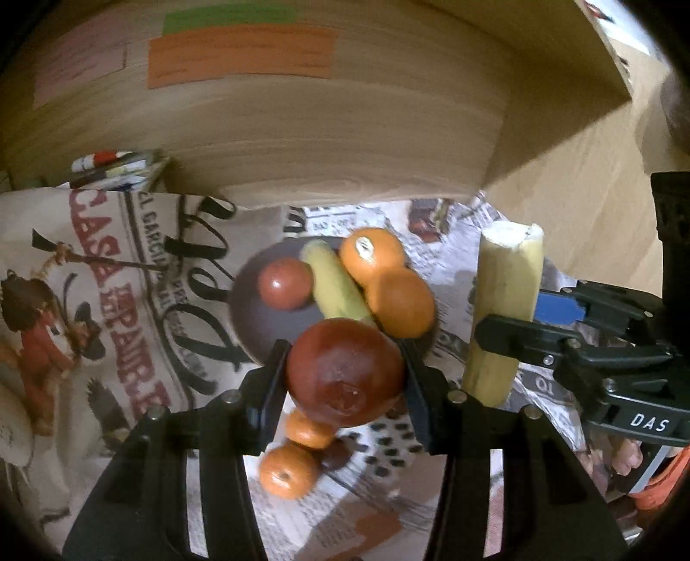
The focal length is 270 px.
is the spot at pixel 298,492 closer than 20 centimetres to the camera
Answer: yes
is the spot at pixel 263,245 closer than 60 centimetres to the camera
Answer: yes
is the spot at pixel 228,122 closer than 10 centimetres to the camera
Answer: no
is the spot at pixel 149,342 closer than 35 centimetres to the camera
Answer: yes
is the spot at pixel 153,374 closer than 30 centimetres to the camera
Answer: yes
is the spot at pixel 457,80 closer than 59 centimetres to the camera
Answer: yes
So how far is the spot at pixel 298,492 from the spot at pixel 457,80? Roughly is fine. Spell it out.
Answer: forty-seven centimetres
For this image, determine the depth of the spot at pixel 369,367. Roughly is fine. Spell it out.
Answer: nine centimetres
